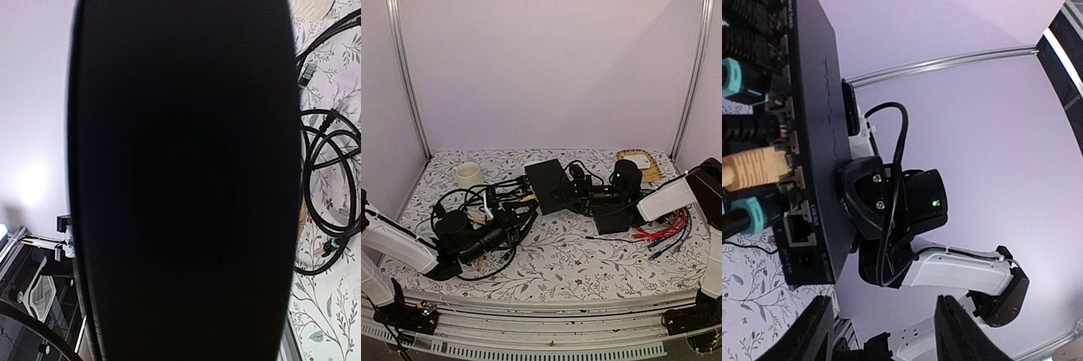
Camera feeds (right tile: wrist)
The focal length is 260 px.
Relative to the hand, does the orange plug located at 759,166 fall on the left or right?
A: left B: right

A: left

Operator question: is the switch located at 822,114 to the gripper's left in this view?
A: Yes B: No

A: Yes

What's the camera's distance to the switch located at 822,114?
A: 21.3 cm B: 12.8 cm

B: 12.8 cm

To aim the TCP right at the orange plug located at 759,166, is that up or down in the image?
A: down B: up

B: up

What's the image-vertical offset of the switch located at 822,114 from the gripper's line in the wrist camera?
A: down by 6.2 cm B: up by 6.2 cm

B: up by 6.2 cm

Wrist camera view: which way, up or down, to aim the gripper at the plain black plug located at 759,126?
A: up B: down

A: up

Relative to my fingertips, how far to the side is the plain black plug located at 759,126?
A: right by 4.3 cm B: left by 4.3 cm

B: left by 4.3 cm

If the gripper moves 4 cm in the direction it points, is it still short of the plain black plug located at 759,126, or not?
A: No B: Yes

A: No

